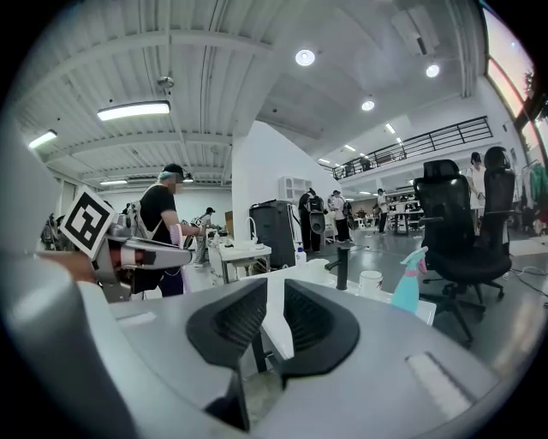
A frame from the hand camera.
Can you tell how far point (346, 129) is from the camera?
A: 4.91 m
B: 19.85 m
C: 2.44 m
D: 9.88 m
A

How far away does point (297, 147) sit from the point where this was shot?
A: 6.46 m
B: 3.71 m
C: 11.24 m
B

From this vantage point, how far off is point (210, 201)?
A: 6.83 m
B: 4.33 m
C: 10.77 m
B

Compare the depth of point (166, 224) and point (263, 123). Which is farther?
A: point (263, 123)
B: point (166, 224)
A

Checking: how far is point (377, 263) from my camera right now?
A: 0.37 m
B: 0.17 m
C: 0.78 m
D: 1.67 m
D

